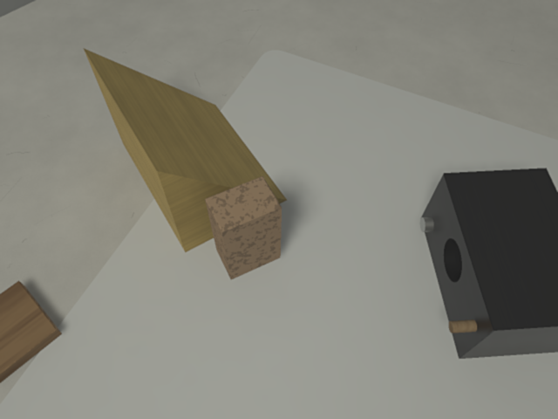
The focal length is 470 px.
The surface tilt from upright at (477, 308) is 0 deg.
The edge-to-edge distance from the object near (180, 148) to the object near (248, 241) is 1.1 centimetres.
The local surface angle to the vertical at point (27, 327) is 90 deg.
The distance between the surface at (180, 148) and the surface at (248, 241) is 7.7 centimetres.
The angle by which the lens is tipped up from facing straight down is 32 deg.
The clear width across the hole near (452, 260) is 3.0 centimetres.
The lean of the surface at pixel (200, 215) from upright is 0 deg.
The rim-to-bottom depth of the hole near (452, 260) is 0.8 centimetres.
